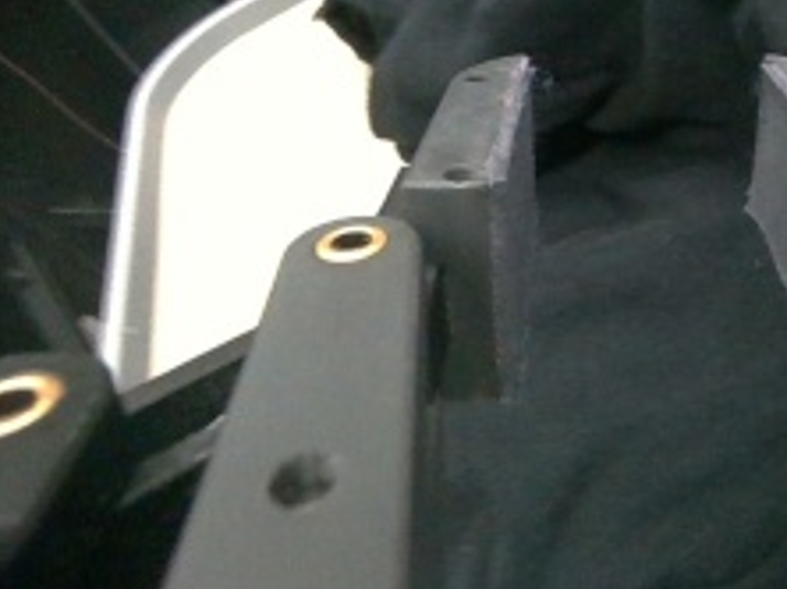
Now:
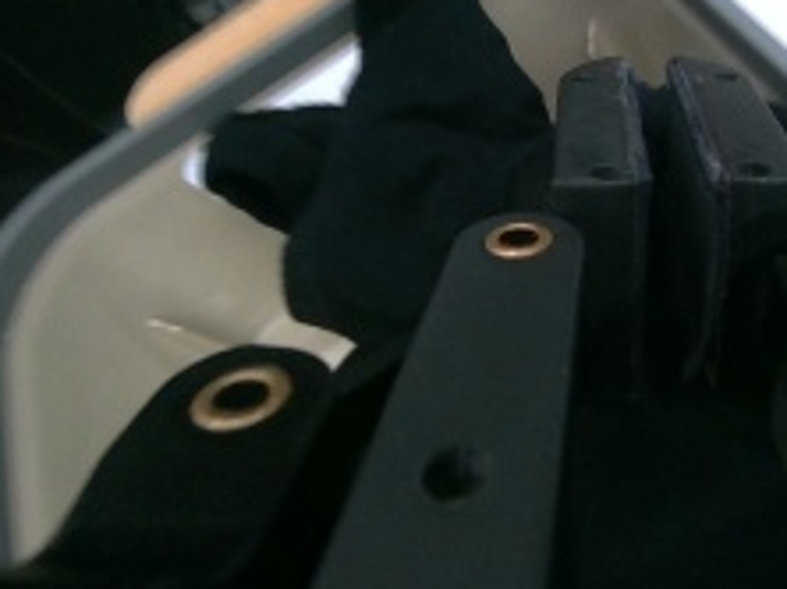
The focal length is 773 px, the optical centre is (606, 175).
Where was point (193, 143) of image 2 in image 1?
out of view
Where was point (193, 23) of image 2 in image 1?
hidden
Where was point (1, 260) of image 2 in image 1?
[173, 64]
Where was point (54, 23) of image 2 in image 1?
hidden
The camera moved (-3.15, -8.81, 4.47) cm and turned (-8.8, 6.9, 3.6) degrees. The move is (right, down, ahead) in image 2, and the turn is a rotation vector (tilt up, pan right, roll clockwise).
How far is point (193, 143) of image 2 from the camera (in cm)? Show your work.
Same point in image 1: out of view, so can't triangulate
Depth by eye ≈ 20.6 cm
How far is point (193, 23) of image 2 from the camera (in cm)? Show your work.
Same point in image 1: hidden, so can't triangulate
Depth by eye ≈ 147.2 cm
